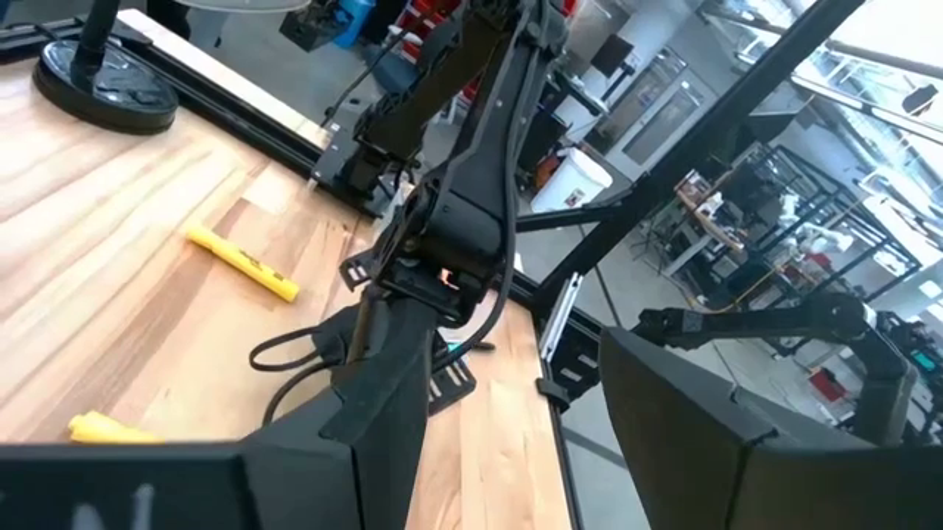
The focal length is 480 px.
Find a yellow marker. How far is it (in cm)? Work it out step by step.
Location: (201, 236)
Endpoints: (191, 228), (294, 294)
Size in the image = √((294 - 191)² + (294 - 228)²) = 122 px
Physical size ≈ 11.8 cm
Distance = focal length × physical size / size in the image = 480 × 11.8 / 122 = 46.4 cm
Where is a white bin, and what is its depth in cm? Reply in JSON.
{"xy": [581, 178], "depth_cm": 396.2}
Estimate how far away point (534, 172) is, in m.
4.372
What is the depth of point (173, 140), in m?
0.562
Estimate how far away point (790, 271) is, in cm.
460.6
